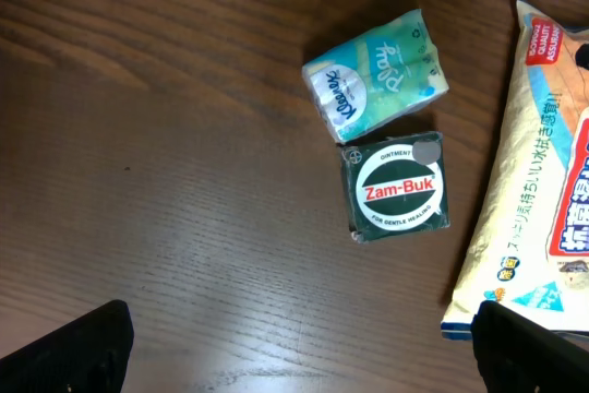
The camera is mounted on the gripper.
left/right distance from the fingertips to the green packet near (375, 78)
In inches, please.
Maybe 1.7 in to the right.
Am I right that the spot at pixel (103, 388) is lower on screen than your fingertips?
Yes.
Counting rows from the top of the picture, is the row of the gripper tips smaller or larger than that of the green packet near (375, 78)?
The row number is larger for the gripper tips.
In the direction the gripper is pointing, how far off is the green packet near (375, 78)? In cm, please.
The green packet near (375, 78) is 14.2 cm ahead.
